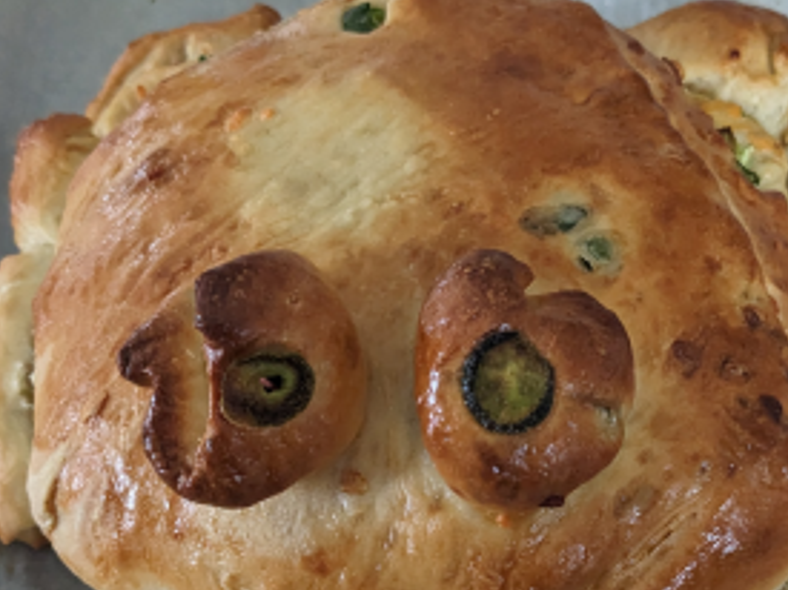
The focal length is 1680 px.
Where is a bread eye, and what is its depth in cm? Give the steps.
Location: (520, 385)
Opposite edges: (477, 253), (560, 505)
Span in pixels = √((560 - 477)² + (505 - 253)²) = 265 px
Real span ≈ 5.3 cm
Distance = focal length × real span / span in pixels = 1680 × 5.3 / 265 = 33.6 cm
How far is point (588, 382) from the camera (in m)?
0.331
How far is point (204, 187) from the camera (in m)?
0.404
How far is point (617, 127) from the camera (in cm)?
40.1
